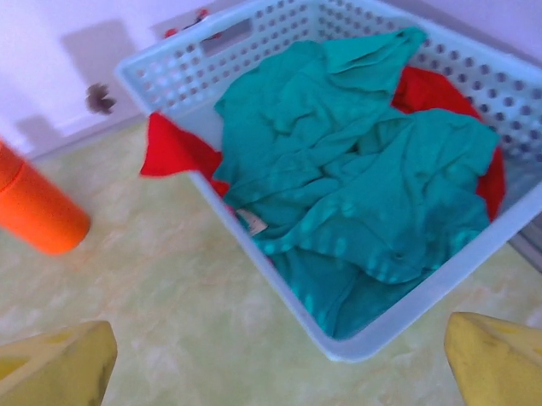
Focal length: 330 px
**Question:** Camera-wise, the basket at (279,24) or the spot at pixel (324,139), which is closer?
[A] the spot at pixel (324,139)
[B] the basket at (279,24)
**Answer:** [A] the spot at pixel (324,139)

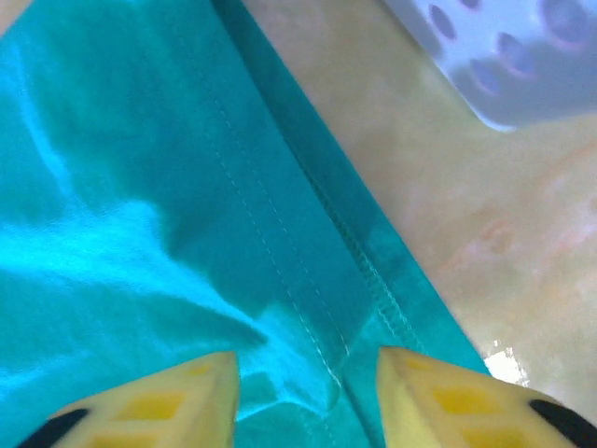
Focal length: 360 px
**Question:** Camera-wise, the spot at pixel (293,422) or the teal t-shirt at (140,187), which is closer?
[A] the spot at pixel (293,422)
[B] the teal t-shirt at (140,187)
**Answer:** [B] the teal t-shirt at (140,187)

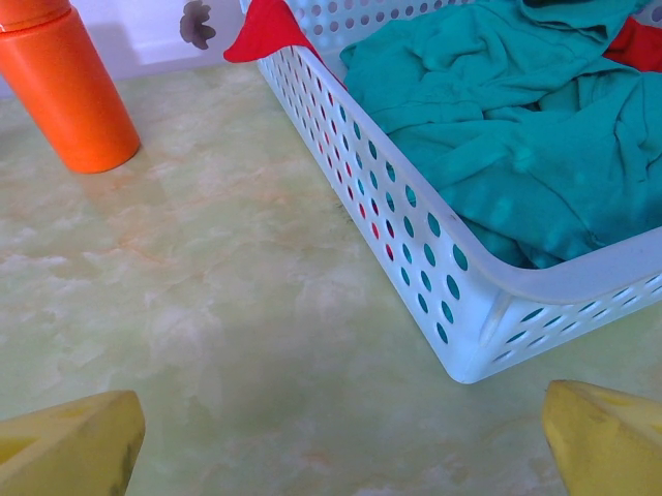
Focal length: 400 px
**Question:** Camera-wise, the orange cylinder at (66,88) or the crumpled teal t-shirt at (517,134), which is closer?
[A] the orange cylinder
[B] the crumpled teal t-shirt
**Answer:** [B] the crumpled teal t-shirt

